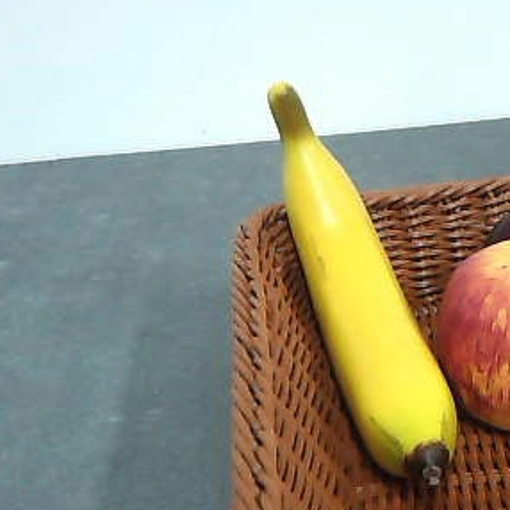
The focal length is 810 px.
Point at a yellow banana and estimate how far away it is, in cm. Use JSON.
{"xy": [396, 393], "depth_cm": 28.1}
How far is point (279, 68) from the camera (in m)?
0.666
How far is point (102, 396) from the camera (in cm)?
37.7
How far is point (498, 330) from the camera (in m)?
0.291
